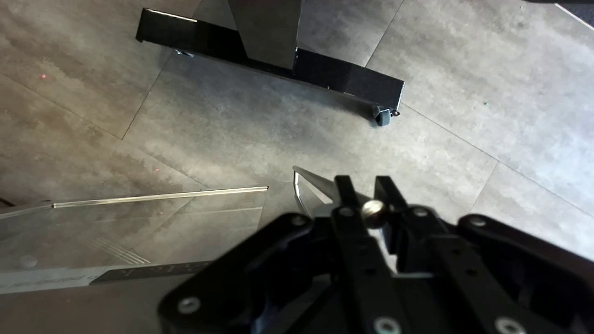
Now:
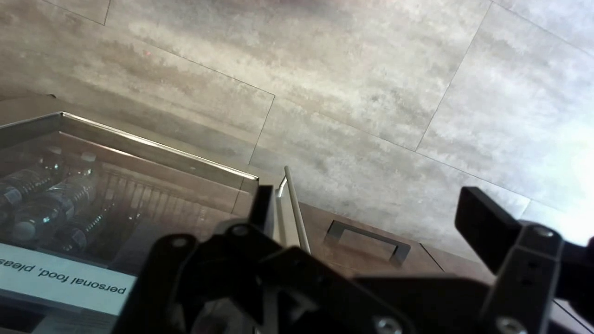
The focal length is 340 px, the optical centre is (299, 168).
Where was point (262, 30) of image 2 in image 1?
[271, 161]
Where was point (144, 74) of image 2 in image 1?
[148, 189]
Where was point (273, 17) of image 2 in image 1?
[284, 151]
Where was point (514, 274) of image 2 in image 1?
on the gripper
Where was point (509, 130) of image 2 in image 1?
hidden
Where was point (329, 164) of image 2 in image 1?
hidden
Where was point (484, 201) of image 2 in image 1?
on the gripper
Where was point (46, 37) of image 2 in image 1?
[64, 144]
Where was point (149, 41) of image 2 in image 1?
[160, 158]
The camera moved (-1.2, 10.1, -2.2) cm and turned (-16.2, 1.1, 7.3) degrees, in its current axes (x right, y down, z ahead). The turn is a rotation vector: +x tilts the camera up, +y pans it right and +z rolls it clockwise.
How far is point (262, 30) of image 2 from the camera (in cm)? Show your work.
Same point in image 1: (271, 161)
Lens distortion: small
Corrected for the turn = (271, 161) rotated by (16.2, -1.1, -7.3) degrees = (256, 66)
Disparity in y = 66 - 30 = 36 px
Pixels from centre = 66 - 168 = -102 px
Depth = (focal length * move down - pixels from centre * move ahead) / disparity = (340 * 10.1 - (-102) * (-2.2)) / 36 = (3434 - 224.4) / 36 = 3209.6 / 36 = 89.2 cm
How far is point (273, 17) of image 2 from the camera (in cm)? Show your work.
Same point in image 1: (284, 151)
Lens distortion: small
Corrected for the turn = (284, 151) rotated by (16.2, -1.1, -7.3) degrees = (268, 53)
Disparity in y = 53 - 17 = 36 px
Pixels from centre = 53 - 168 = -115 px
Depth = (focal length * move down - pixels from centre * move ahead) / disparity = (340 * 10.1 - (-115) * (-2.2)) / 36 = (3434 - 253) / 36 = 3181 / 36 = 88.4 cm
